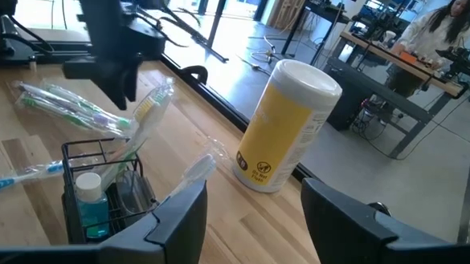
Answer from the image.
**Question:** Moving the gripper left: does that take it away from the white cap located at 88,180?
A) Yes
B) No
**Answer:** B)

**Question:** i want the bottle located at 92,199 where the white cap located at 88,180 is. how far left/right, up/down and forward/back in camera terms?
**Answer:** Left 0 cm, then up 2 cm, then back 0 cm.

